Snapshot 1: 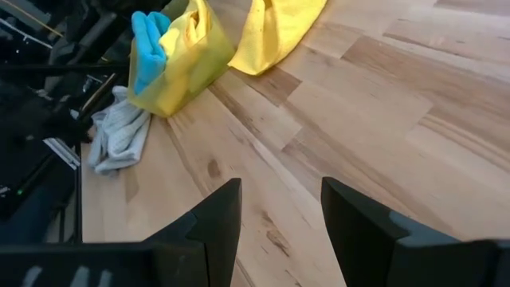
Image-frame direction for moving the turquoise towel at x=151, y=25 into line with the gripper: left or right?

right

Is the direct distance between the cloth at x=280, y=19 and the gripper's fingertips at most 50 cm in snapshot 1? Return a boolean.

true

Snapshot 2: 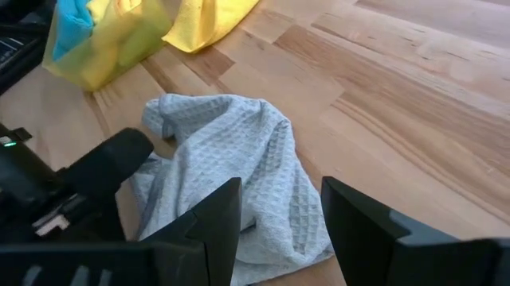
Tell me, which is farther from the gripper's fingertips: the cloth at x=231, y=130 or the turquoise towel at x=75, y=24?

turquoise towel

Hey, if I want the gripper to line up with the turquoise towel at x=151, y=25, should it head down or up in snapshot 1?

up

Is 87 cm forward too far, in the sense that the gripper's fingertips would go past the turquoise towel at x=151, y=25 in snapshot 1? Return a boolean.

true

